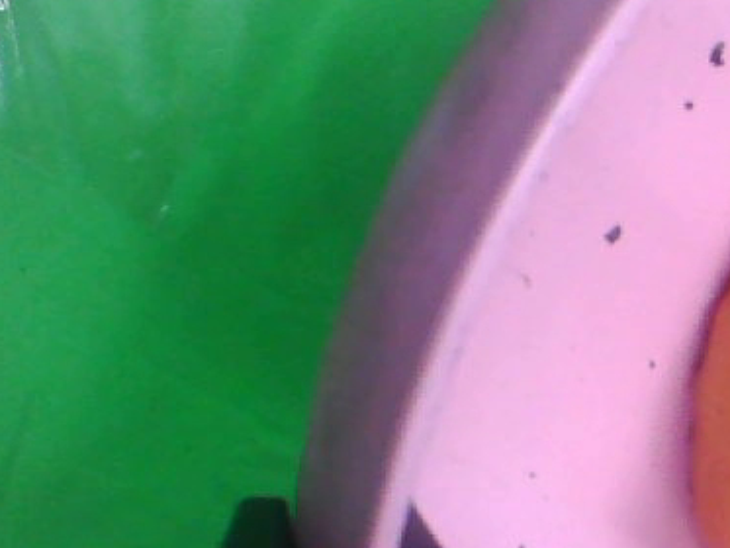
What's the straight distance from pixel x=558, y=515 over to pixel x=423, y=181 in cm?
~7.0 cm
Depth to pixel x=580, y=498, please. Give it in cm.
~14.3 cm
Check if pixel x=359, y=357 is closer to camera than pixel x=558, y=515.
yes
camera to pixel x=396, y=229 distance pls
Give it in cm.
~9.1 cm
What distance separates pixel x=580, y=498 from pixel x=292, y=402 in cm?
~13.0 cm
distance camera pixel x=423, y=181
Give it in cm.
~8.9 cm
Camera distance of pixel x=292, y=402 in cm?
~26.3 cm
